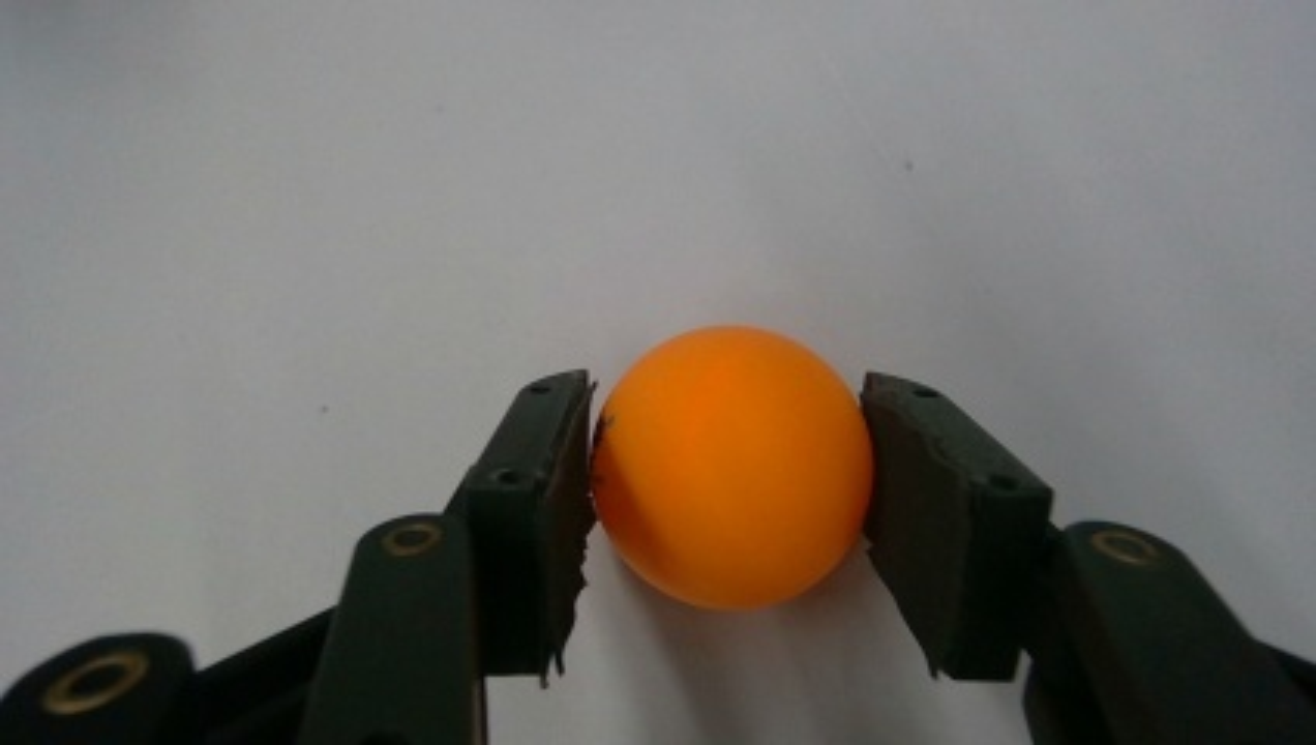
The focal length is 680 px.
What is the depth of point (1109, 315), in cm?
11.7
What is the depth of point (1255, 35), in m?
0.13
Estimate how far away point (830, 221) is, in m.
0.13
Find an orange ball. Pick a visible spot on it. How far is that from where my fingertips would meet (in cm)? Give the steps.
Where the fingertips would meet: at (709, 424), depth: about 11.2 cm
Orange ball: at (730, 467), depth: about 7.7 cm
Forward = object depth - fingertip depth = 7.7 - 11.2 = -3.5 cm
Right of the fingertips: about 0.0 cm
Down from the fingertips: about 0.2 cm
Straight-line distance = sqrt(forward^2 + right^2 + down^2) = sqrt((-3.5)^2 + 0.0^2 + 0.2^2) = 3.5 cm
